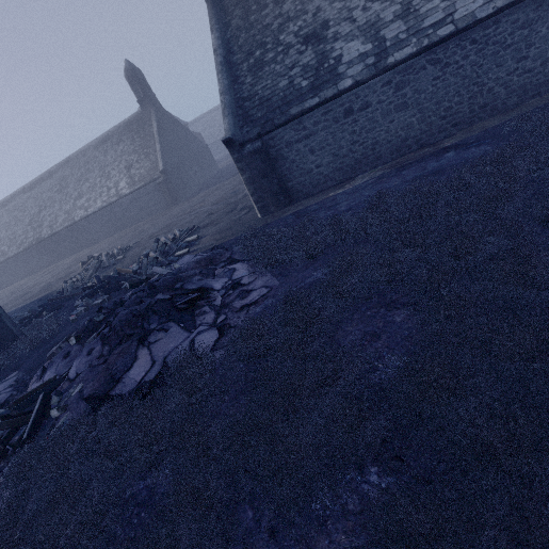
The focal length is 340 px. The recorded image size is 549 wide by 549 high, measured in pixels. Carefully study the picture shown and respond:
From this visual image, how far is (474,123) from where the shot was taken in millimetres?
11762

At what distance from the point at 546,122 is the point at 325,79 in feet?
21.5

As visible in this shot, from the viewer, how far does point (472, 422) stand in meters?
3.27

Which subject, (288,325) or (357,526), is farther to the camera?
(288,325)

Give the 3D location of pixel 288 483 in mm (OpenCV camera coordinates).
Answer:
(133, 2170, 3536)

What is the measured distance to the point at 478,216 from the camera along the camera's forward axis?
6.22m

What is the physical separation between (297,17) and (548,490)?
15466 mm

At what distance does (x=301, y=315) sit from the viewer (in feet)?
19.2

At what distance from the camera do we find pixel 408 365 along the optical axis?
13.0 feet

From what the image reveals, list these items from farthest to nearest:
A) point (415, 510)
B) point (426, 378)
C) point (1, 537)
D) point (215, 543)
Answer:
point (1, 537), point (426, 378), point (215, 543), point (415, 510)

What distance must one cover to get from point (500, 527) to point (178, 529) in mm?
2953

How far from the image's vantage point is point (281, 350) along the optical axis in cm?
545

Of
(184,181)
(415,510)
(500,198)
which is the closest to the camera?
(415,510)

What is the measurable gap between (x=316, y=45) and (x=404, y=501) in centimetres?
1386

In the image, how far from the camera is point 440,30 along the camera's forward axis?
420 inches

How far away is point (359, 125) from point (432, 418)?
11.0m

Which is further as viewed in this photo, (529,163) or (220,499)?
(529,163)

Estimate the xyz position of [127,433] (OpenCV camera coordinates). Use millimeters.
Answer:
(-2322, 2496, 5175)

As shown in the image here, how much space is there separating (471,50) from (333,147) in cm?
473

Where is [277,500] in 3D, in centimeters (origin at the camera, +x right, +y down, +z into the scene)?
(2, 232, 349)

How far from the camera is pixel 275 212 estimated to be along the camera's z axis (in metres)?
13.5

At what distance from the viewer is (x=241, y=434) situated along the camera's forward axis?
4.05 metres
